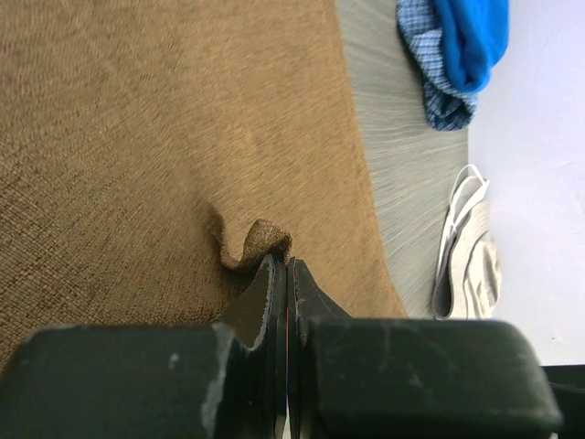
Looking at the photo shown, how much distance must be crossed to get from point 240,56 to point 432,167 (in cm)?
33.5

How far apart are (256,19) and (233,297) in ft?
0.46

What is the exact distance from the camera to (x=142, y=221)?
0.14 meters

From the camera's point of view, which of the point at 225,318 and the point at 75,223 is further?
the point at 75,223

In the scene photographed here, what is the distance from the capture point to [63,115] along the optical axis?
0.11 meters

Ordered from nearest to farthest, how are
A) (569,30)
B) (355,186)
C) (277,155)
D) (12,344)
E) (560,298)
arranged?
(12,344) < (277,155) < (355,186) < (569,30) < (560,298)

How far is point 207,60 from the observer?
0.16m

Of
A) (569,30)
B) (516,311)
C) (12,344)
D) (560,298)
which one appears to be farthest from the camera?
(516,311)

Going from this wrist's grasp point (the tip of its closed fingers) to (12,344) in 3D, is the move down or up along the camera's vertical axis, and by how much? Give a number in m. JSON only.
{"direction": "down", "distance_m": 0.018}

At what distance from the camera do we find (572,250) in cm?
57.5

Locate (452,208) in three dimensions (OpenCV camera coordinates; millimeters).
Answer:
(227, -18, 509)

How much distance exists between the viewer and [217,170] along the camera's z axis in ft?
0.55

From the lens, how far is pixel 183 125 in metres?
0.15

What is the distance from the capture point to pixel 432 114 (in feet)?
1.34

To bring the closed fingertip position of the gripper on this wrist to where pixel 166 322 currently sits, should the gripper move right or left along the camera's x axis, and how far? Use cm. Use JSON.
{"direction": "left", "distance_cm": 4.8}

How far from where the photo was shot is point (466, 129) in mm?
588

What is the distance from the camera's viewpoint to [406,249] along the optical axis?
37.9 cm

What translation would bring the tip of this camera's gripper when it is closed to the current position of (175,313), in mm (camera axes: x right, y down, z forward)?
(-46, 20, 1)

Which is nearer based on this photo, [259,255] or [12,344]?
[12,344]

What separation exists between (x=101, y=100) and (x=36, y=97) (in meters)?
0.02

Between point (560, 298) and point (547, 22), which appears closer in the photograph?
point (547, 22)

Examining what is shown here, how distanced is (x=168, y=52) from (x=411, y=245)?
32.1cm

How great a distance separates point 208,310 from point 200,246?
3.0cm

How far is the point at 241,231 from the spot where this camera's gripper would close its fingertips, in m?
0.04

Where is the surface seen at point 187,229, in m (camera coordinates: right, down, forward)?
(-0.045, 0.003, 0.154)

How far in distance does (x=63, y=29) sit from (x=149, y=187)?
5.7 centimetres

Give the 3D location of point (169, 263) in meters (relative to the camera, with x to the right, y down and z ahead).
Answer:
(-0.051, 0.017, 0.147)
